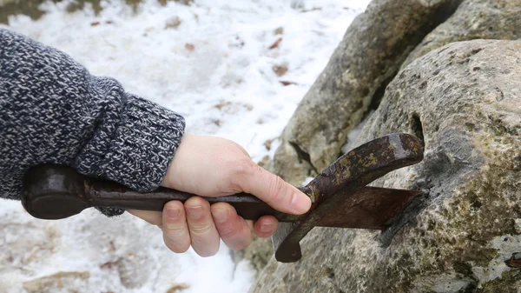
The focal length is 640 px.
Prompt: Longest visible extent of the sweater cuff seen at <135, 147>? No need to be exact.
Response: ~9 cm.

